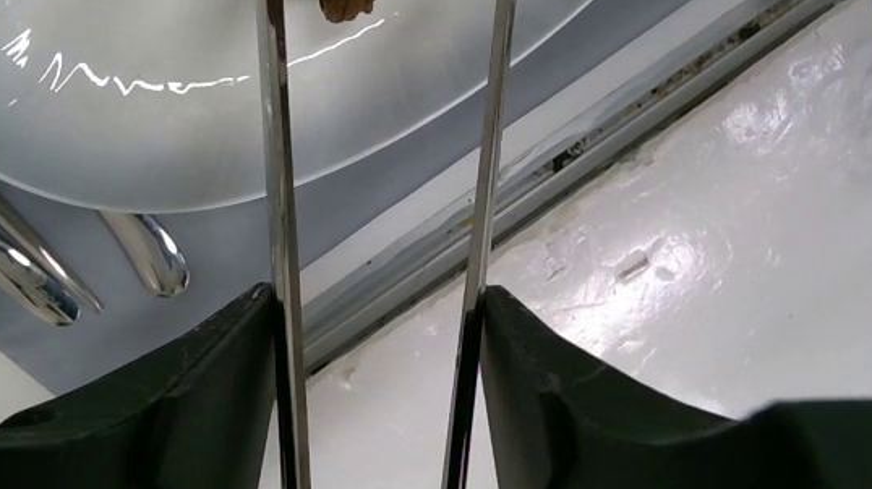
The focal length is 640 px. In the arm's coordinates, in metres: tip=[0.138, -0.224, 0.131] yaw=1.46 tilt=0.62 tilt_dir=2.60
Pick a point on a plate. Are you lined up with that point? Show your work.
Plate: at (67, 20)
Spot straight below the gripper: (303, 176)
Error right in the image ≈ -0.077 m
Error up in the image ≈ 0.062 m
Image right, in the arm's axes = (cos(yaw), sin(yaw)) = (cos(1.46), sin(1.46)) = (0.111, 0.994)
Image up, in the arm's axes = (-sin(yaw), cos(yaw)) = (-0.994, 0.111)
Move = error right · image right + error up · image up = -0.077 · (0.111, 0.994) + 0.062 · (-0.994, 0.111) = (-0.070, -0.070) m
Target = tip + move = (0.138, -0.224) + (-0.070, -0.070) = (0.068, -0.294) m
Length of the move = √((-0.070)² + (-0.070)²) = 0.099 m
Lined up (within 0.02 m)? 0.099 ≥ 0.02, so no
